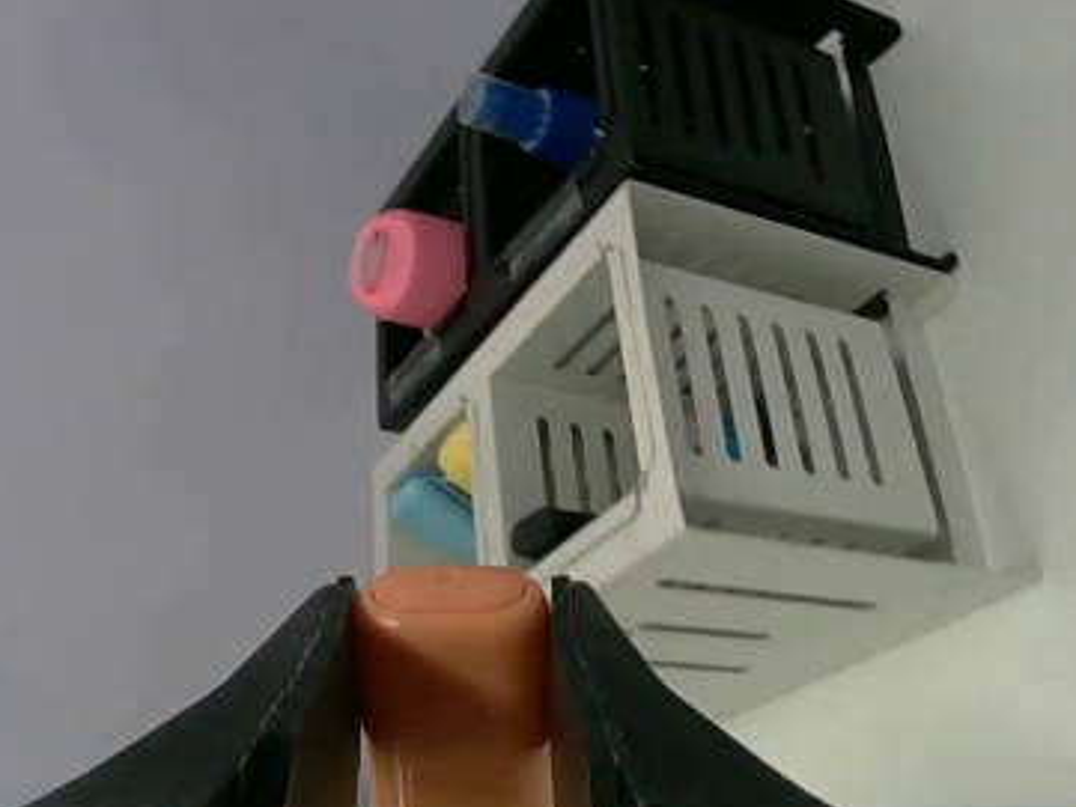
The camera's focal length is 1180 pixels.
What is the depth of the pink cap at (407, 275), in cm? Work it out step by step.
True span ≈ 4.1 cm
Opposite edges: (394, 323), (425, 214)
Span in pixels = sqrt((425 - 394)^2 + (323 - 214)^2) = 113 px
Depth = focal length * true span / span in pixels = 1180 * 4.1 / 113 = 42.8 cm
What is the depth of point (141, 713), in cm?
65.7
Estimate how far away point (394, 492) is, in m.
0.452
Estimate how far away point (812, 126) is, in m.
0.393
